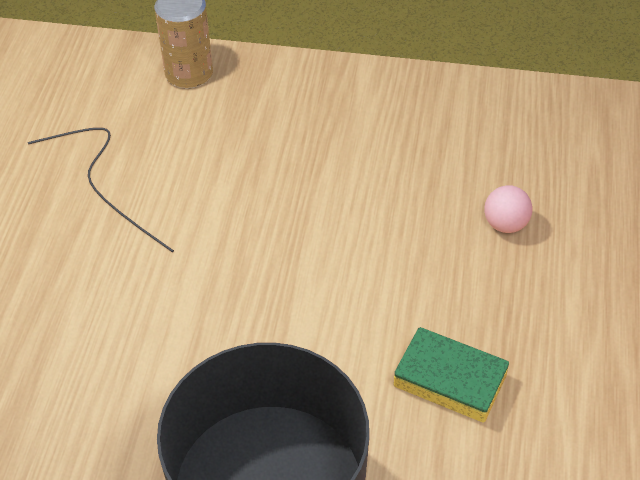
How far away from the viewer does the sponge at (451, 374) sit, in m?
1.22 m
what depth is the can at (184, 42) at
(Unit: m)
1.49 m
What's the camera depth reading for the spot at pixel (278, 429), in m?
1.20 m
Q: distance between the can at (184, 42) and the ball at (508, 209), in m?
0.48 m
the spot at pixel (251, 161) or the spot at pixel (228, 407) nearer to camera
the spot at pixel (228, 407)
